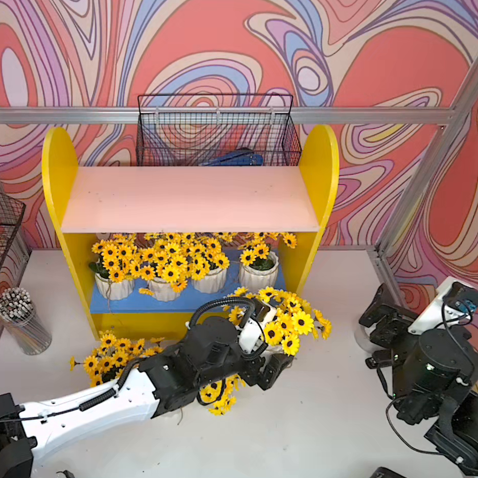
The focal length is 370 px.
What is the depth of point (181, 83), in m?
0.885
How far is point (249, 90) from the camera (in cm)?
89.9
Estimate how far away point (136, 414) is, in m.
0.515
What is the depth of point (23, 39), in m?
0.804
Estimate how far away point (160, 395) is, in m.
0.530
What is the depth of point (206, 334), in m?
0.551
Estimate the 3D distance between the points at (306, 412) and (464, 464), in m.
0.492
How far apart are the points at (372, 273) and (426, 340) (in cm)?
80.2
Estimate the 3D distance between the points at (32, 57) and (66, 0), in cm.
14.5
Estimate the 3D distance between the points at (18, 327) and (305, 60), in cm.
90.7
